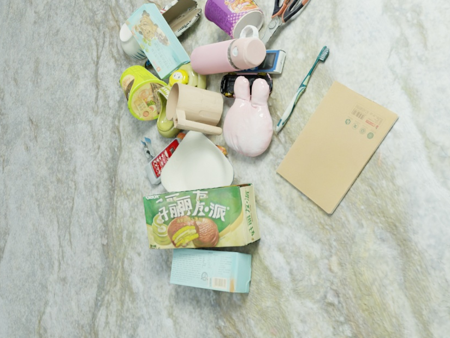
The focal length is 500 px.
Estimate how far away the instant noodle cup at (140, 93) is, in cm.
124.7
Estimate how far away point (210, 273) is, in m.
0.979
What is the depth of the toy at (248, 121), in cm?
101.7
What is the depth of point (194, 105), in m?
1.032
